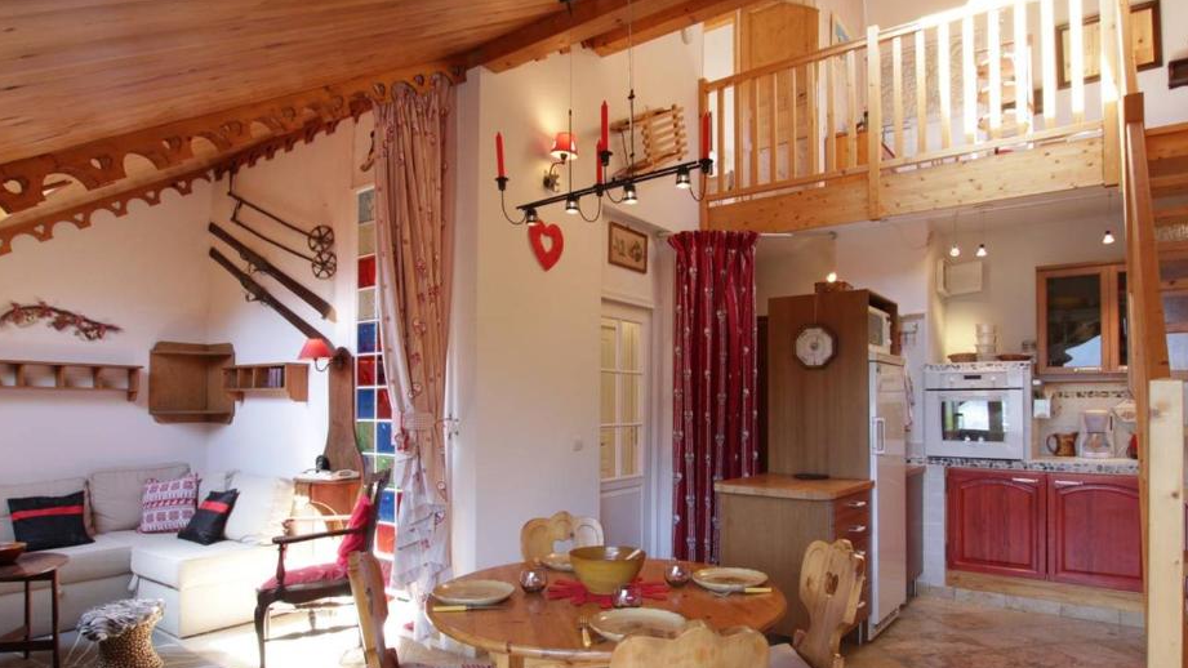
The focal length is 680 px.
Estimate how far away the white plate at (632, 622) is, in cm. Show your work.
Opposite edges: (589, 628), (685, 618)
Physical size ≈ 26.3 cm
Apparent size = sqrt((685 - 589)^2 + (628 - 618)^2) = 97 px
Distance = focal length * physical size / apparent size = 680 * 26.3 / 97 = 184.4 cm
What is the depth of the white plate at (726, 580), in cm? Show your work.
Opposite edges: (691, 578), (768, 583)
Physical size ≈ 26.4 cm
Apparent size = sqrt((768 - 691)^2 + (583 - 578)^2) = 77 px
Distance = focal length * physical size / apparent size = 680 * 26.4 / 77 = 233.1 cm
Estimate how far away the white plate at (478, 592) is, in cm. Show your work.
Opposite edges: (431, 592), (514, 592)
Physical size ≈ 26.1 cm
Apparent size = 514 - 431 = 83 px
Distance = focal length * physical size / apparent size = 680 * 26.1 / 83 = 213.8 cm
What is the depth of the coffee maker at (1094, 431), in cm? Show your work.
Opposite edges: (1096, 409), (1096, 458)
Physical size ≈ 36.6 cm
Apparent size = 458 - 409 = 49 px
Distance = focal length * physical size / apparent size = 680 * 36.6 / 49 = 507.9 cm
